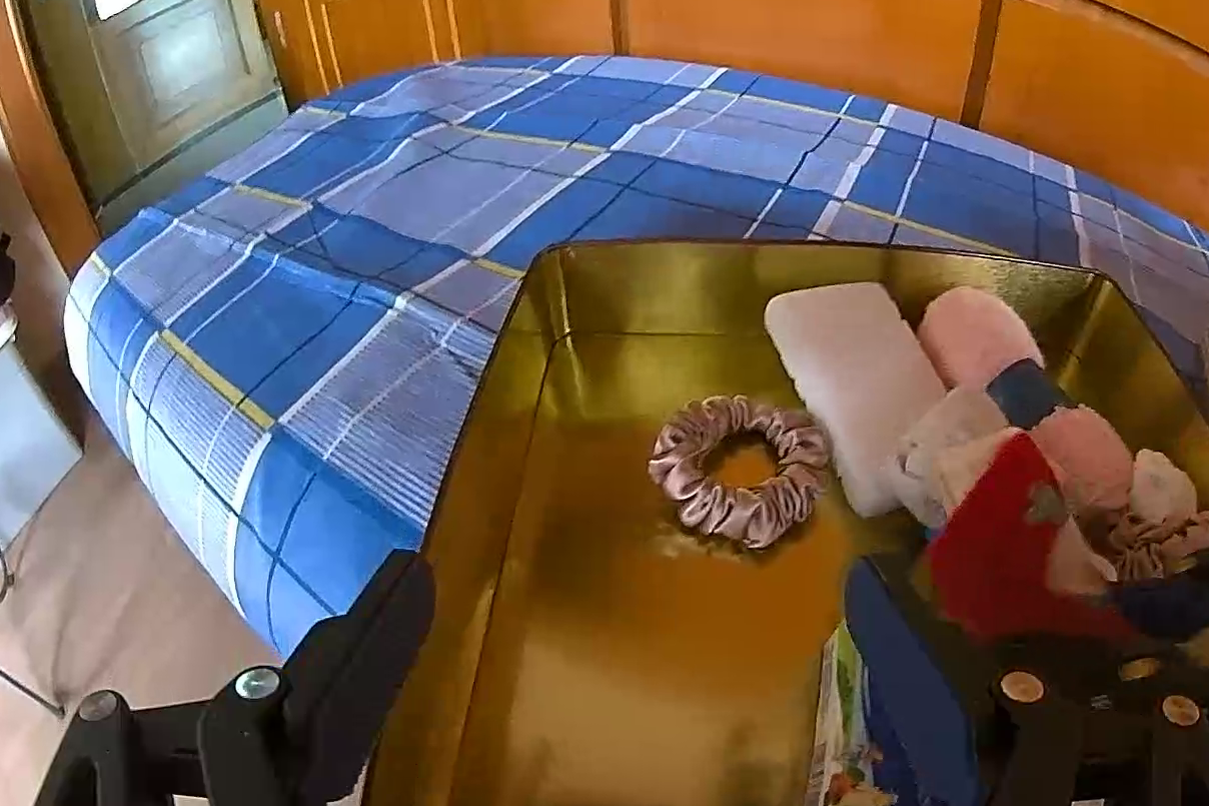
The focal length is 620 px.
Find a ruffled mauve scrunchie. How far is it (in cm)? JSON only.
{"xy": [762, 513], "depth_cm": 19.4}
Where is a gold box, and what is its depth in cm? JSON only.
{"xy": [583, 789], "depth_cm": 15.5}
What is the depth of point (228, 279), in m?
0.354
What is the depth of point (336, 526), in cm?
22.6
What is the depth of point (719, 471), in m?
0.232
